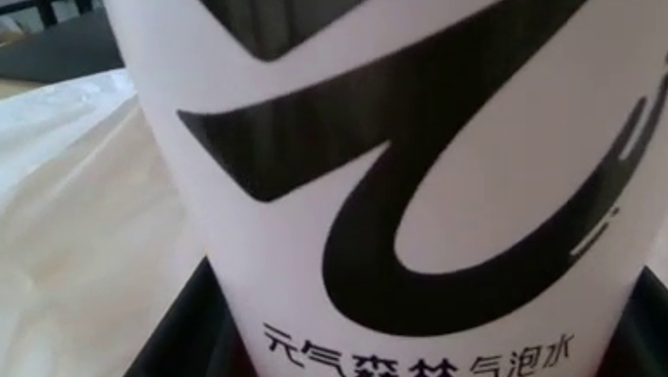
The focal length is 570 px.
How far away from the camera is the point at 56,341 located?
0.574ft

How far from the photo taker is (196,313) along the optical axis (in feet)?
0.307

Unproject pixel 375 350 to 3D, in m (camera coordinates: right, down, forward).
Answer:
(0.005, 0.020, 0.067)

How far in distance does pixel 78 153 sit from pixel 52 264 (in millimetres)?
37

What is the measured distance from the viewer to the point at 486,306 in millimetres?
63

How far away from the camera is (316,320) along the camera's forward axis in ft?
0.224

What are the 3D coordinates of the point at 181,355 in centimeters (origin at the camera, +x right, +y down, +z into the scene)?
(-2.4, 2.6, 8.7)

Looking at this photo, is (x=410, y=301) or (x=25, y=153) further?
(x=25, y=153)

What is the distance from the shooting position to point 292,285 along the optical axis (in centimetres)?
6.7

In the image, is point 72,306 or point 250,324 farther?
point 72,306

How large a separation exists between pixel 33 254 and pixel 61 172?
27 mm

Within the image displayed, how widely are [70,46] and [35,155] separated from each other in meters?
0.397

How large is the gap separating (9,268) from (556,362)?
166 millimetres

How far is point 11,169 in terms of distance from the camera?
6.88 inches

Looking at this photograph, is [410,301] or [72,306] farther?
[72,306]

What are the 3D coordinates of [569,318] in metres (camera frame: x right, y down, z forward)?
(0.029, 0.016, 0.067)

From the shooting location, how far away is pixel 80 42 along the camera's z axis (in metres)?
0.535

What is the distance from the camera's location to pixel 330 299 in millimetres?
66

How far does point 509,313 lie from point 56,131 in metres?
0.160

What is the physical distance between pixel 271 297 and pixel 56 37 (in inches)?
22.66

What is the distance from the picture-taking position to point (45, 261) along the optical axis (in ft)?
0.603
